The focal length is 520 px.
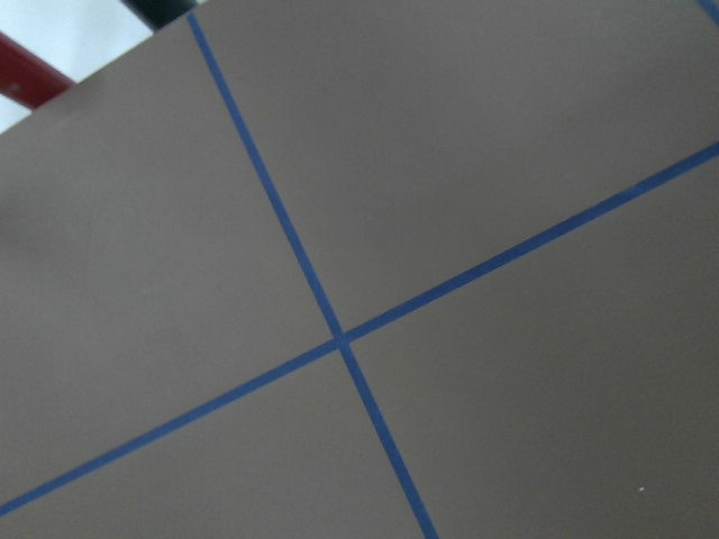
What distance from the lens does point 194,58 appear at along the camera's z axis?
54.7 cm

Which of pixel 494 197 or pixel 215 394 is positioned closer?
pixel 494 197

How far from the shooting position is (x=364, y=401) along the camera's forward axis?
17.17 inches

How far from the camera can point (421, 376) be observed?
16.88 inches

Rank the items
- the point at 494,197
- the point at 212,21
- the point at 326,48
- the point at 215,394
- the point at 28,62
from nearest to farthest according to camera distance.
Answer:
1. the point at 494,197
2. the point at 215,394
3. the point at 326,48
4. the point at 212,21
5. the point at 28,62

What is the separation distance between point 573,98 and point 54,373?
54.8 centimetres

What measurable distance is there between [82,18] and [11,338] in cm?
49.9

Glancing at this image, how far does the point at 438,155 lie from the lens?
459mm

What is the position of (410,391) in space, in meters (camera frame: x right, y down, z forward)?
(0.041, 0.097, 0.429)

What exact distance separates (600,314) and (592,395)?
62 mm

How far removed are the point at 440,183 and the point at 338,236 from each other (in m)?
0.101

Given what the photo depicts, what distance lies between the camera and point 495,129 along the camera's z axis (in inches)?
17.74

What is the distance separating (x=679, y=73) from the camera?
0.421m

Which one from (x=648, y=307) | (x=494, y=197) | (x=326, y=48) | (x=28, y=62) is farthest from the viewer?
(x=28, y=62)

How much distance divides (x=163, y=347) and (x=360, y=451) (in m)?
0.210

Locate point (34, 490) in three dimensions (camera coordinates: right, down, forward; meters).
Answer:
(-0.313, 0.210, 0.500)

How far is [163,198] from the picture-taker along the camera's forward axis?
523mm

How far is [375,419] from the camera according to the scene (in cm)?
43.1

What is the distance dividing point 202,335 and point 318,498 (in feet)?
0.584

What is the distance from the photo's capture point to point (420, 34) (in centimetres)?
48.6

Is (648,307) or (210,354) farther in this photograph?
(210,354)

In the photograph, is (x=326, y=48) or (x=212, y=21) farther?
(x=212, y=21)

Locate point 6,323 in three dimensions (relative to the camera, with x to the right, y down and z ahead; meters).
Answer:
(-0.369, 0.054, 0.542)
